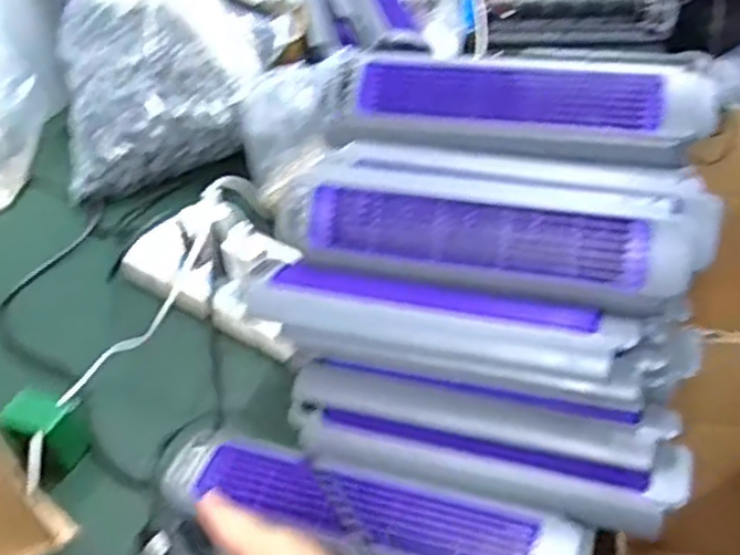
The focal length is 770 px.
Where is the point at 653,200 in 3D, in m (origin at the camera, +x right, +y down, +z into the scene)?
(0.200, -0.054, 0.531)

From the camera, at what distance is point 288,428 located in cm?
61.5

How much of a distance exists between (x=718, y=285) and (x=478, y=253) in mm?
1134

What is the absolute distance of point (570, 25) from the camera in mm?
1122

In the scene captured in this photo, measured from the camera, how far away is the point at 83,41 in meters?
0.945

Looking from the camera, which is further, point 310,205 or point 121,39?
point 121,39

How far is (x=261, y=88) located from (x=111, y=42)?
0.197m

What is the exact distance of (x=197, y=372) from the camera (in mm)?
724

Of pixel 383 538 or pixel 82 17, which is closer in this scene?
pixel 383 538

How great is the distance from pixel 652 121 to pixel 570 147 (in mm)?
64

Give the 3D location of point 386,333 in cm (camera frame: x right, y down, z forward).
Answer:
(1.3, 4.2, 58.1)

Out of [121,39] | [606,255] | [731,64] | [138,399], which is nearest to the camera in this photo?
[606,255]

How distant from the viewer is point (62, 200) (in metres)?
0.920

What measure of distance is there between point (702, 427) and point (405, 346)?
76.8cm

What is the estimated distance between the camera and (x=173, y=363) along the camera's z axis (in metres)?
0.721

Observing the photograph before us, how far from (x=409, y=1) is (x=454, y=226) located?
2.665ft

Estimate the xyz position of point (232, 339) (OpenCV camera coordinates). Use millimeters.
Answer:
(-127, 58, 720)

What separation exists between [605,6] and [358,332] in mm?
752

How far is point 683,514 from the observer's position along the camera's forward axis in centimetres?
124.6

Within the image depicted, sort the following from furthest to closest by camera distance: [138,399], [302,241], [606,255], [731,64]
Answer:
1. [731,64]
2. [138,399]
3. [302,241]
4. [606,255]

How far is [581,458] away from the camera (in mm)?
550

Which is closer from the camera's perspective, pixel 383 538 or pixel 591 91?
pixel 383 538

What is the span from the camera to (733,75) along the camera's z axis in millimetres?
1382
